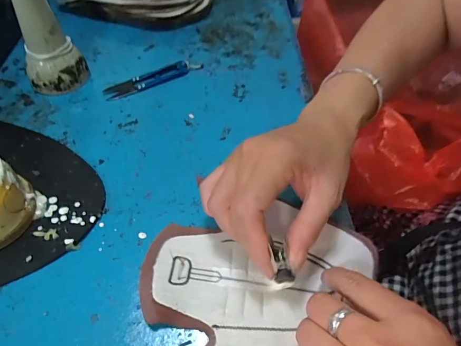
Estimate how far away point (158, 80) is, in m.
0.41
